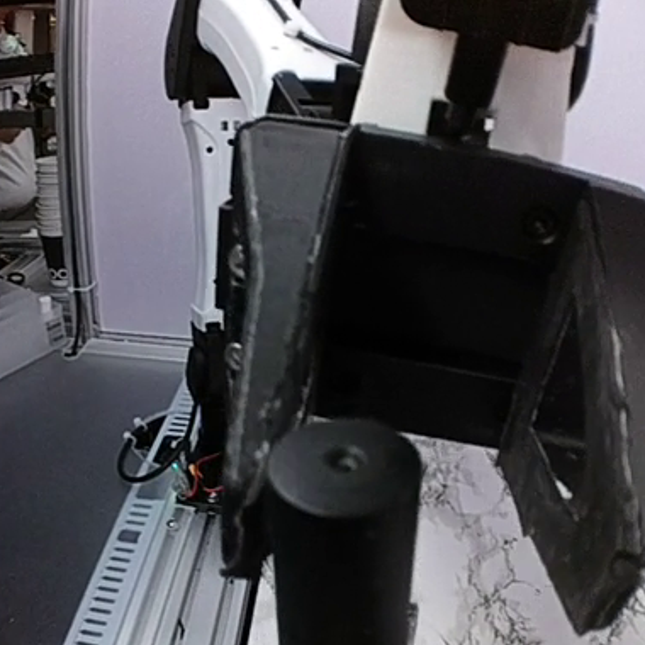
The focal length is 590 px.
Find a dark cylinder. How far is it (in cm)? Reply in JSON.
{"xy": [342, 501], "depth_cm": 4.8}
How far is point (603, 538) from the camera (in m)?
0.064
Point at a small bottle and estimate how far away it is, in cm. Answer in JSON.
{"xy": [55, 323], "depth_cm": 71.0}
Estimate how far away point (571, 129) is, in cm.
61.2
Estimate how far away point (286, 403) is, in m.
0.068
